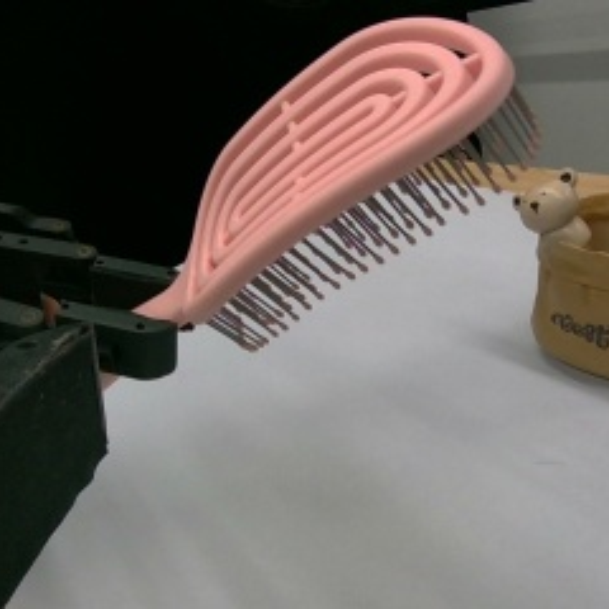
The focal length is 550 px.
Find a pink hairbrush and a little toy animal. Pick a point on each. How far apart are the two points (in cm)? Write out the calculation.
Pink hairbrush: pixel (310, 222), depth ~ 15.1 cm
Little toy animal: pixel (549, 204), depth ~ 26.2 cm
Gap in the image plane ~ 11.5 cm
Depth gap = 26.2 - 15.1 = 11.1 cm
Total distance = sqrt(gap in the image plane**2 + depth gap**2) = sqrt(11.5**2 + 11.1**2) = 16.0 cm
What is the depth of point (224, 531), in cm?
27.4
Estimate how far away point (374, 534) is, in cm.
25.0
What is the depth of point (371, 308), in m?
0.41
